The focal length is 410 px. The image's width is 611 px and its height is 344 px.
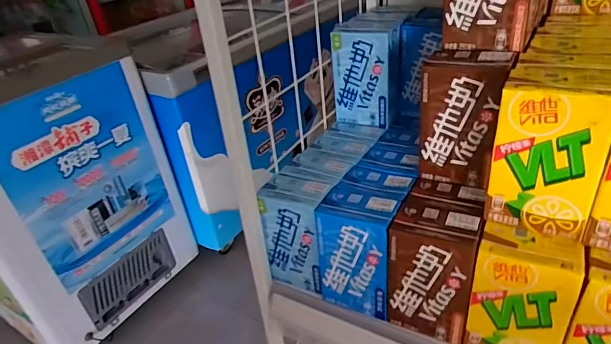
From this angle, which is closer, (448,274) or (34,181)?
(448,274)

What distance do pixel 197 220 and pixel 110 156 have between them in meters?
0.429

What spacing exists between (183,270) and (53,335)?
0.453 m

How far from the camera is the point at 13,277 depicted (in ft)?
3.624

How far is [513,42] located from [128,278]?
1327 mm

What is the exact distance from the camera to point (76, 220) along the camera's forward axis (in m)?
1.124

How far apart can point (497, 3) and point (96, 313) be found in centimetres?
133.3

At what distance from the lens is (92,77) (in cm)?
115.1

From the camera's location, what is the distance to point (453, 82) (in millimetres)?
316

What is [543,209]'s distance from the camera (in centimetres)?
28.6

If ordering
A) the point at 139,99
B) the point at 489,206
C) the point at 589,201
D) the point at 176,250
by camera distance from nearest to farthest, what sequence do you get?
1. the point at 589,201
2. the point at 489,206
3. the point at 139,99
4. the point at 176,250

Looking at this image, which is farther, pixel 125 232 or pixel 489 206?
pixel 125 232

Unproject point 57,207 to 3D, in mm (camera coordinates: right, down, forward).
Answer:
(-644, 92, 1070)

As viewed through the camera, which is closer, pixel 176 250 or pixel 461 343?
pixel 461 343

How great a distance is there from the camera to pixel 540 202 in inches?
11.27

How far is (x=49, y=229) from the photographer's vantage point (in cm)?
106.2

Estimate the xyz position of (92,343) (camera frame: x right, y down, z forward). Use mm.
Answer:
(-660, 533, 1282)

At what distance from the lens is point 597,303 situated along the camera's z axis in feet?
0.860

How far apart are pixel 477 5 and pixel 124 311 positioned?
139.1 centimetres

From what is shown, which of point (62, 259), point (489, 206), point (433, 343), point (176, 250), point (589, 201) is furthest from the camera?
point (176, 250)

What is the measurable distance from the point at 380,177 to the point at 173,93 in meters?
1.098

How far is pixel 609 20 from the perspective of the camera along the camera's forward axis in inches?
14.86

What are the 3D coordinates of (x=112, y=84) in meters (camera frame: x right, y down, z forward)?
(-0.556, -0.253, 1.191)
